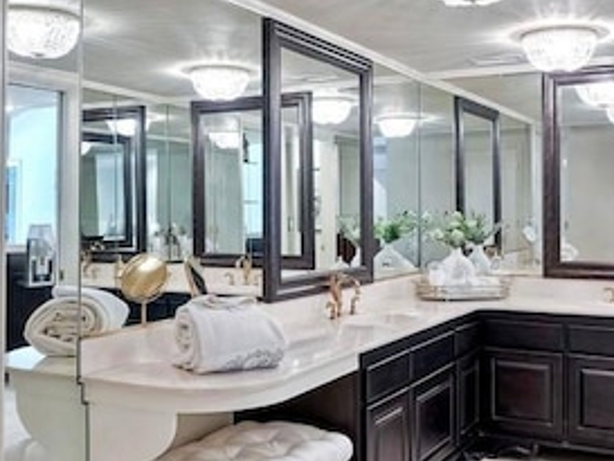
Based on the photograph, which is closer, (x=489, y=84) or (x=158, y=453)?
(x=158, y=453)

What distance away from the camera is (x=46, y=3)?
239 centimetres

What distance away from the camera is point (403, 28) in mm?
3601

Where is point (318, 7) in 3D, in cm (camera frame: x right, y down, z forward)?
(5, -93, 327)

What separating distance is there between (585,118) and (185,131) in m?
2.63

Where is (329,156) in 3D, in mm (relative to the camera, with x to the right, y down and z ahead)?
(117, -371, 3906)

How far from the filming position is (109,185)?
8.71 feet

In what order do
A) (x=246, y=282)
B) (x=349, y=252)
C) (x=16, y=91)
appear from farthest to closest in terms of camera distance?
(x=349, y=252) > (x=246, y=282) > (x=16, y=91)

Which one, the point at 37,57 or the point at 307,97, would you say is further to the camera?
the point at 307,97

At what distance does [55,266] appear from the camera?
2.42 meters

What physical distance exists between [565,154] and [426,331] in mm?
1670

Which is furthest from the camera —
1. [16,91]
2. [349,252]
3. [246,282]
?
[349,252]

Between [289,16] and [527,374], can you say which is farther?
[527,374]

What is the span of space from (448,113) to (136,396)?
312 cm

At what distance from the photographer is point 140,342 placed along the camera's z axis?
9.20 ft

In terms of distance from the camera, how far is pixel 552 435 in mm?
4149

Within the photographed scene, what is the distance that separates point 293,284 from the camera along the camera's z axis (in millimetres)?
3576

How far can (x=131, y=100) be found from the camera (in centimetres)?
280

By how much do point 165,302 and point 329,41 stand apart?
5.18 ft

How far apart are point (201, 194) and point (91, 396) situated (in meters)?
0.90

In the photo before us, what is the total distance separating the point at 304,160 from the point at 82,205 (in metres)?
1.37

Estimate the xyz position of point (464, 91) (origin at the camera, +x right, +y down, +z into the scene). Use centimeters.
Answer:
(101, -89, 495)

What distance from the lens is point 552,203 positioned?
4642mm
